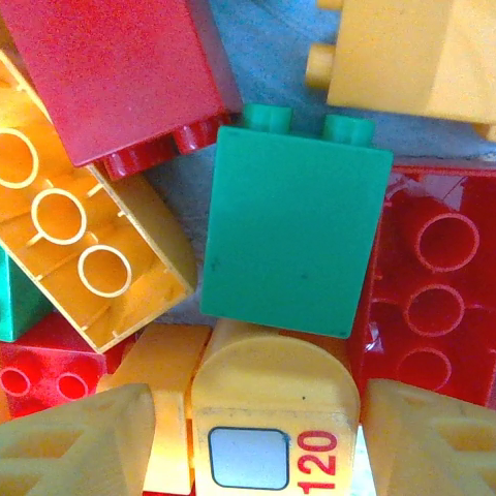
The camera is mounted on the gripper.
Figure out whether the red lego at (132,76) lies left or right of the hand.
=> left
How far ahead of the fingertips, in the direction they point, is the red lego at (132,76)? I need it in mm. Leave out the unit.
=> 8
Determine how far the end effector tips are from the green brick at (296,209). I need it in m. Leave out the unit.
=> 0.047
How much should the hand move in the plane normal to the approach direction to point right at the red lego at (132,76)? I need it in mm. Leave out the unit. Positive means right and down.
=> -23, -69
